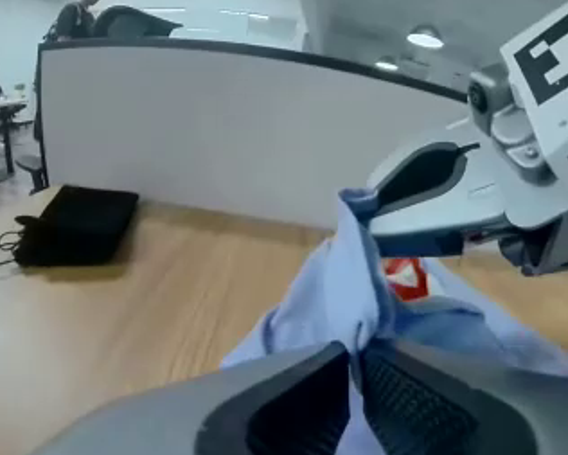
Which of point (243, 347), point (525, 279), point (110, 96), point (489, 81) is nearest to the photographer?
point (489, 81)

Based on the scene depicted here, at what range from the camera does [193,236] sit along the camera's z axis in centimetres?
35.9

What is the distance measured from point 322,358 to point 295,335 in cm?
12.2

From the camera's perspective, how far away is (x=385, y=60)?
498.8cm

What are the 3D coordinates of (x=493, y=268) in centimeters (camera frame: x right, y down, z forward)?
(32.5, 7.2, 34.6)

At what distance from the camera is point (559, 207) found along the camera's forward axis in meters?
0.071

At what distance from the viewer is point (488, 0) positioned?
2.556 meters

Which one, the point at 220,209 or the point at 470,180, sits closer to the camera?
the point at 470,180

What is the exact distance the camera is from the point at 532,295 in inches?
11.07

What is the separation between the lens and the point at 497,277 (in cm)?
32.4

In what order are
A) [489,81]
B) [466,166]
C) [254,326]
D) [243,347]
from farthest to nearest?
1. [254,326]
2. [243,347]
3. [466,166]
4. [489,81]

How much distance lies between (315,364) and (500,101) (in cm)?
14.2

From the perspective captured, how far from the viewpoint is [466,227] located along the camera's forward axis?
10.6 cm

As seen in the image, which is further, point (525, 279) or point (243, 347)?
point (525, 279)

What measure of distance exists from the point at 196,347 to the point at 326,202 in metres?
0.272

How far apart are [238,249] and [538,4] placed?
514.5cm

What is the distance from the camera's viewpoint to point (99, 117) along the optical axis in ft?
1.295

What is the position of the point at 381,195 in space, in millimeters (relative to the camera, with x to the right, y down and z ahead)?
(63, -21, 167)

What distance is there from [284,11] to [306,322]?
194.15 inches

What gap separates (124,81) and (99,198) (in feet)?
0.572

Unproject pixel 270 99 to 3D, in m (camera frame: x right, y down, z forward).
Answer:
(-0.023, -0.173, 0.352)

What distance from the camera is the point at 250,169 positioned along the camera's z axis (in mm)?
399

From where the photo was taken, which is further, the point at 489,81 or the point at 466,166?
the point at 466,166
